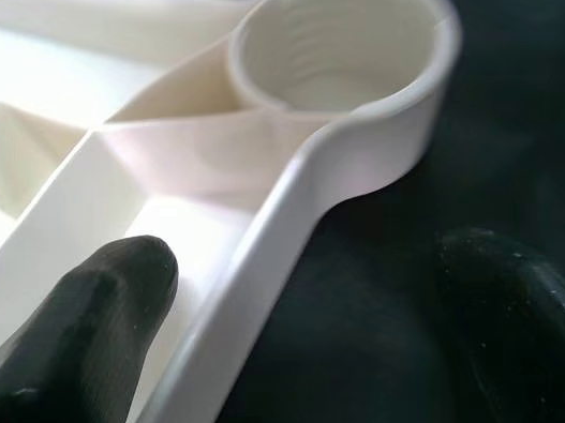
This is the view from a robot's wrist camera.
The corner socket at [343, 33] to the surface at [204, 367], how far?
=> 9.6 centimeters.
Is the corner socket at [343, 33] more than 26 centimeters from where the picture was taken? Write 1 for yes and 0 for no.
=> 0
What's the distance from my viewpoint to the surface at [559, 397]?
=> 6.2 centimeters.
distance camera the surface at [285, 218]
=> 9.1 centimeters.
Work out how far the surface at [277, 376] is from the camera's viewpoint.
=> 9.8 centimeters.
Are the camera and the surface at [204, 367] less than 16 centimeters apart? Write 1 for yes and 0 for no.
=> 1
